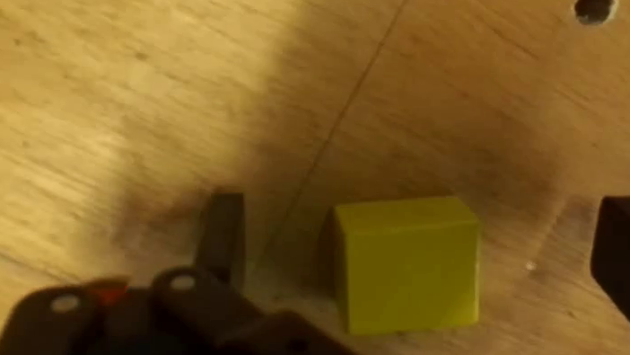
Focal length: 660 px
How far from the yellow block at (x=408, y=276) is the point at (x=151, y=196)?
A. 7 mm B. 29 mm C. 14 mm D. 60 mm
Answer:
D. 60 mm
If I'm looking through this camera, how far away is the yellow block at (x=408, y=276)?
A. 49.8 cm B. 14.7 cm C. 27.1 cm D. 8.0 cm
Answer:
B. 14.7 cm
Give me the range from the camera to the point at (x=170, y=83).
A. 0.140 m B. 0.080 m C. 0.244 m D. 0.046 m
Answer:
A. 0.140 m
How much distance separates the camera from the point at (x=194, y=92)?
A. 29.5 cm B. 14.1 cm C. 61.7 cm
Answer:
B. 14.1 cm
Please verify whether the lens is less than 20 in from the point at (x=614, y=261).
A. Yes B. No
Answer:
A. Yes
